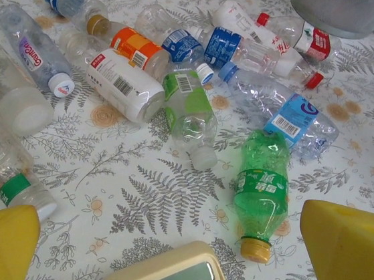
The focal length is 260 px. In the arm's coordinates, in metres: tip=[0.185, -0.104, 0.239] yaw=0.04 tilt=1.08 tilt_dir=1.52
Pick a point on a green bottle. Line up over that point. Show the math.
Green bottle: at (261, 187)
Where the gripper would land: (133, 273)
Offset right in the picture ≈ 0.138 m
Offset up in the picture ≈ 0.082 m
Picture right, in the arm's axes = (cos(yaw), sin(yaw)) = (cos(0.04), sin(0.04)) = (0.999, 0.040)
Picture up, in the arm's axes = (-sin(yaw), cos(yaw)) = (-0.040, 0.999)
Move = offset right × picture right + offset up × picture up = 0.138 × (0.999, 0.040) + 0.082 × (-0.040, 0.999) = (0.135, 0.087) m
Target = tip + move = (0.185, -0.104) + (0.135, 0.087) = (0.320, -0.017) m
Length of the move = √(0.135² + 0.087²) = 0.161 m
Already lined up (within 0.02 m)? 0.161 ≥ 0.02, so no
